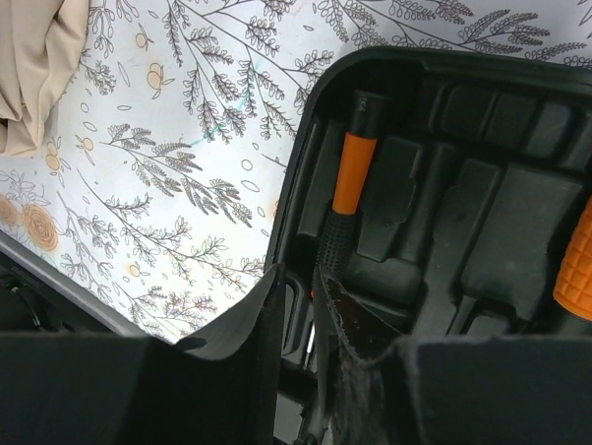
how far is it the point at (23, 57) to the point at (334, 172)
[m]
0.185 metres
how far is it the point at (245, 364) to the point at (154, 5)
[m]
0.198 metres
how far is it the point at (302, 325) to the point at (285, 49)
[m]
0.128 metres
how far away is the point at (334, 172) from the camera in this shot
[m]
0.155 metres
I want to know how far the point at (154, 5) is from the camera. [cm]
19.1 centimetres
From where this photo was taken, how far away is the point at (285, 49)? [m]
0.171 metres
